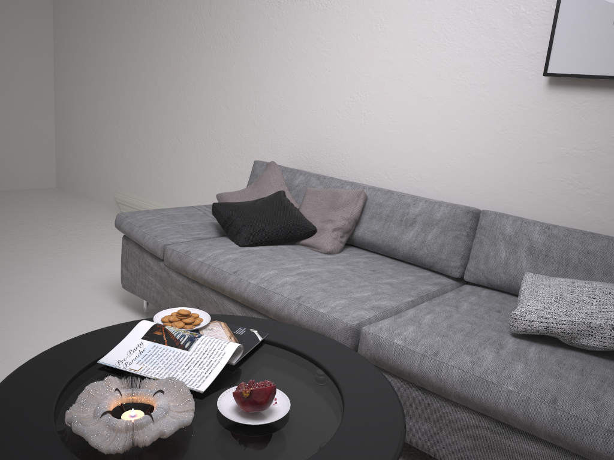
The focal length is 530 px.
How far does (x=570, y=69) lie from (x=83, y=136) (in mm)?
4417

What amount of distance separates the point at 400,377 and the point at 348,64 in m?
1.98

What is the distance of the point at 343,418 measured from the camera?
1208mm

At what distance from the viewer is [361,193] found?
2.63m

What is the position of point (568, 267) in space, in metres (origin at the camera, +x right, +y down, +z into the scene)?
(0.94, 0.14, 2.08)

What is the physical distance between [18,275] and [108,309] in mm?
751

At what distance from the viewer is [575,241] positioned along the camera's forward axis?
210 centimetres

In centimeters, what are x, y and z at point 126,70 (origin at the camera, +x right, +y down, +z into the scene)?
(-171, -135, 450)

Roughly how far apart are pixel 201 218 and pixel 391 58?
4.38ft

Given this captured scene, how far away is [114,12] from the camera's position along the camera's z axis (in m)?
4.51

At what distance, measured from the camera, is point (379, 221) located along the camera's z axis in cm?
259

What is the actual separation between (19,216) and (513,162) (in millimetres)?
3852

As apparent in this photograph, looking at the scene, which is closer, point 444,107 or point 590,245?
point 590,245

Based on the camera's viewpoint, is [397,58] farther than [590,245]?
Yes

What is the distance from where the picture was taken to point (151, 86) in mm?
4304

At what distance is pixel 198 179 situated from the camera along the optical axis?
13.3 ft

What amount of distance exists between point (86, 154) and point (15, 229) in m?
1.36

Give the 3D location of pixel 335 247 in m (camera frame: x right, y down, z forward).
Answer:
(0.03, 0.08, 2.51)

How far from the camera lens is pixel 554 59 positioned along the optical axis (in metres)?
2.30

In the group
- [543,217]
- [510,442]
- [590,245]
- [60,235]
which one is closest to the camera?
[510,442]

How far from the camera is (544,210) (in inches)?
96.9

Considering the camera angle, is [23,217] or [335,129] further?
[23,217]

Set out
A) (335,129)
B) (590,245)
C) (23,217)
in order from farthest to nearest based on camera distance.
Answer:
(23,217)
(335,129)
(590,245)
